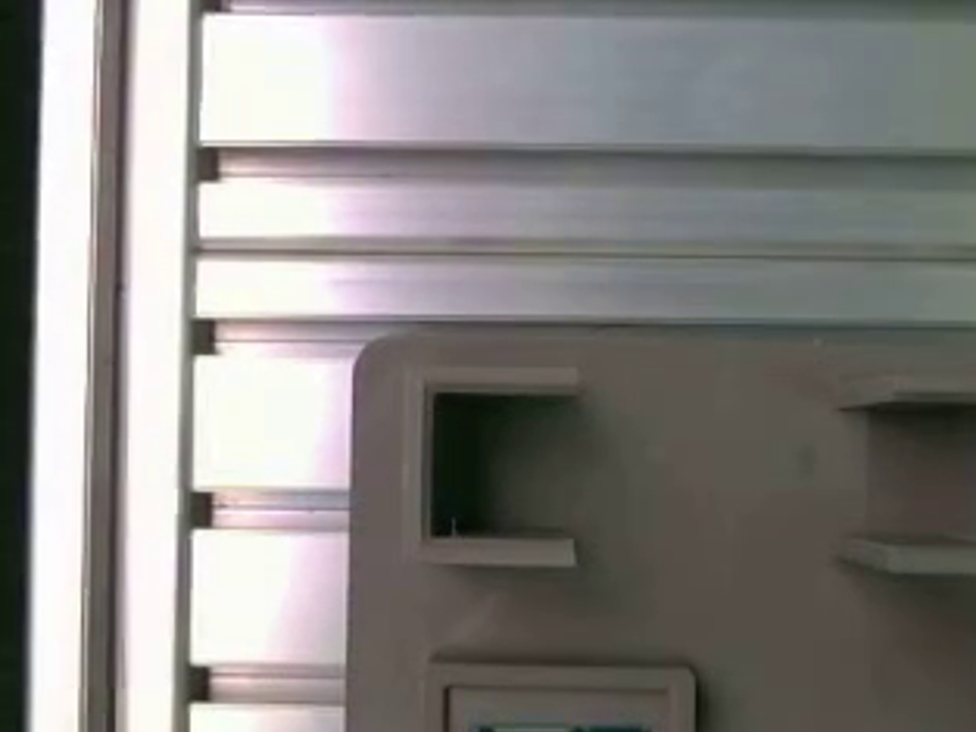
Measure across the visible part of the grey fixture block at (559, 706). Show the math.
Real size: about 5.7 cm
Opposite edges: (425, 703), (693, 710)
Apparent size = sqrt((693 - 425)^2 + (710 - 703)^2) = 268 px
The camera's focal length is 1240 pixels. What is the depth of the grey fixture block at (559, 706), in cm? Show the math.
Distance from the camera = focal length * real size / apparent size = 1240 * 5.7 / 268 = 26.4 cm
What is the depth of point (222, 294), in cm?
28.6
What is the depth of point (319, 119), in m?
0.29
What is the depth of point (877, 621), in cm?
27.4
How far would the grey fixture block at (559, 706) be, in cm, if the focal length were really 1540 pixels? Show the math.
Distance from the camera = focal length * real size / apparent size = 1540 * 5.7 / 268 = 32.8 cm
